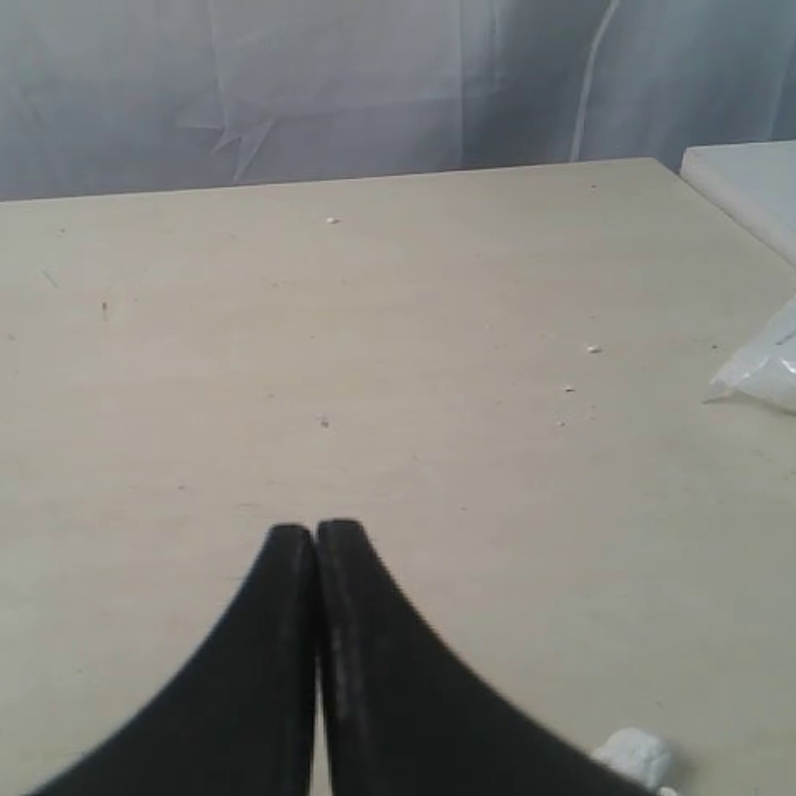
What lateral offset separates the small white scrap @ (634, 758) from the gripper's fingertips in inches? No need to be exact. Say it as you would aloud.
Four inches right
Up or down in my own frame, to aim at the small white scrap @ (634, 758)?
Down
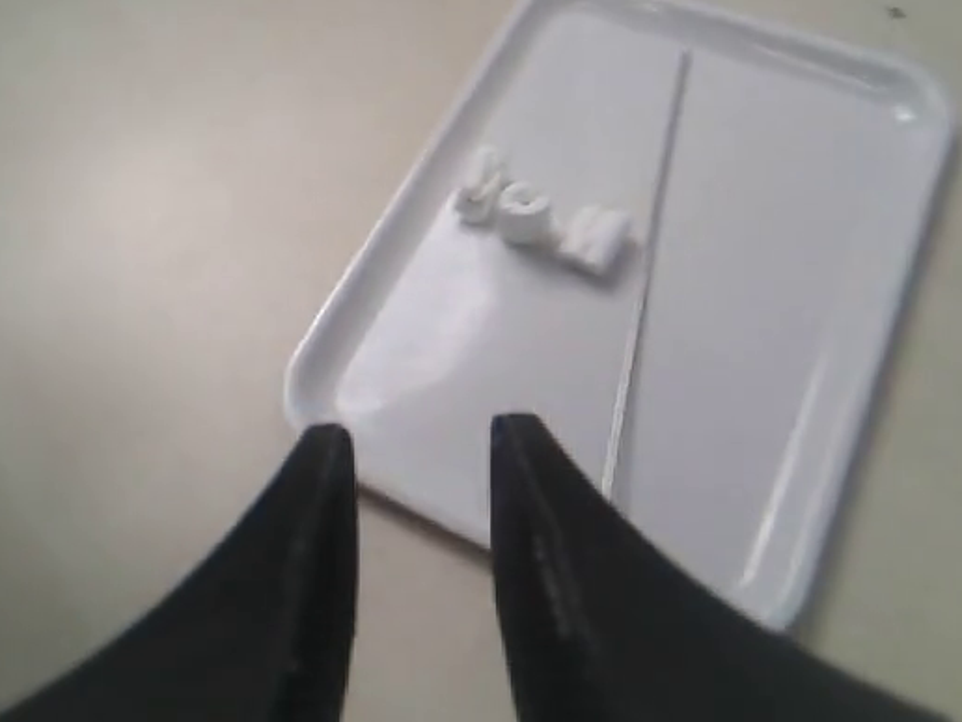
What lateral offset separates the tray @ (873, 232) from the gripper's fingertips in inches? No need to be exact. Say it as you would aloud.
Seven inches right
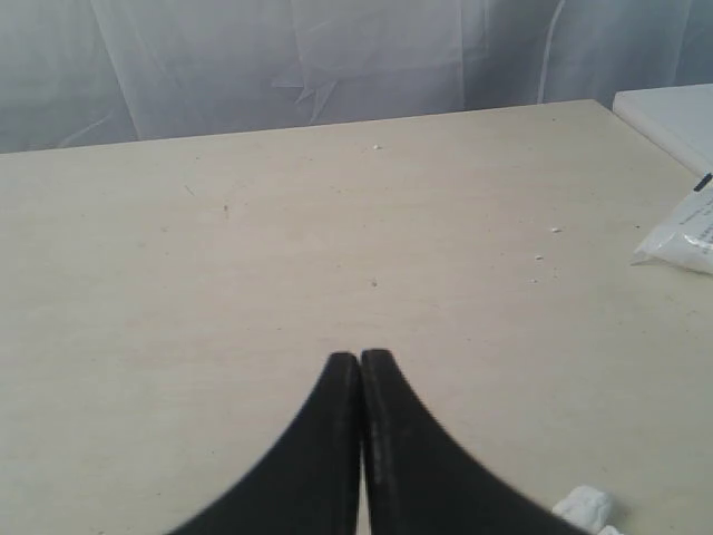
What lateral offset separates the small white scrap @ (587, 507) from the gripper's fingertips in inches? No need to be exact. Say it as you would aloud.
Four inches right
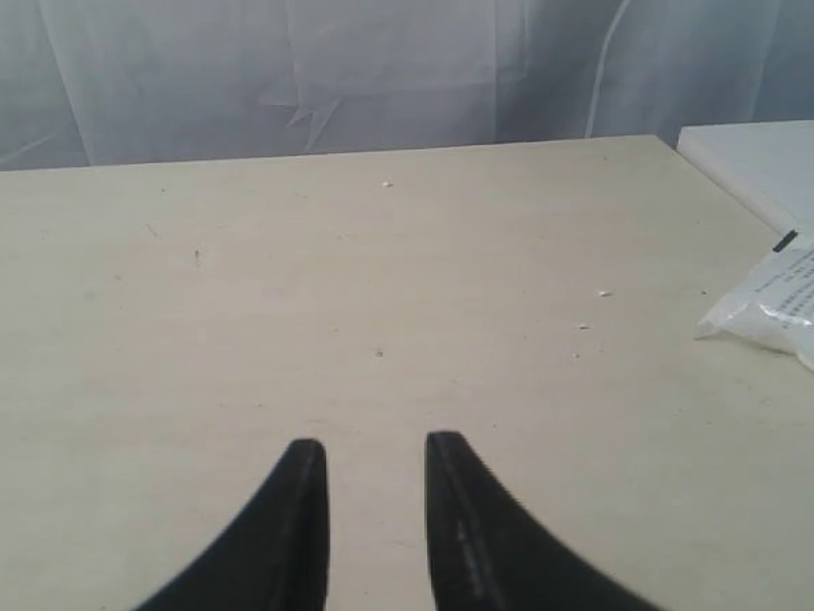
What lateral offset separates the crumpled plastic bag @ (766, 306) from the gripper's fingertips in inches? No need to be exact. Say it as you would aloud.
Nine inches right
